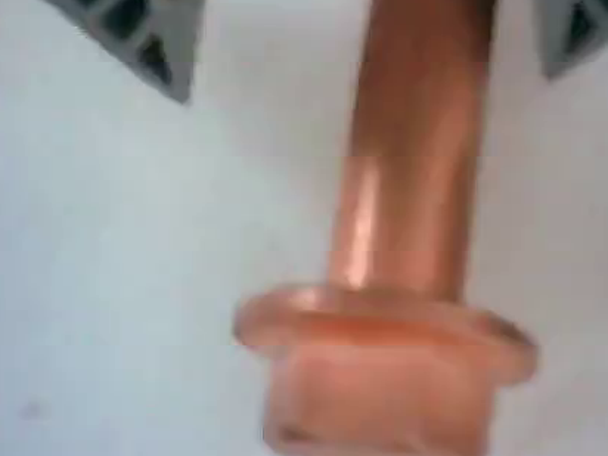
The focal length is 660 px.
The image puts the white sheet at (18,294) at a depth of 5.4 in.
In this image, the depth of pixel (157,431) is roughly 5.8 in.
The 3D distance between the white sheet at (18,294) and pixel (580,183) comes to 4.7 in.
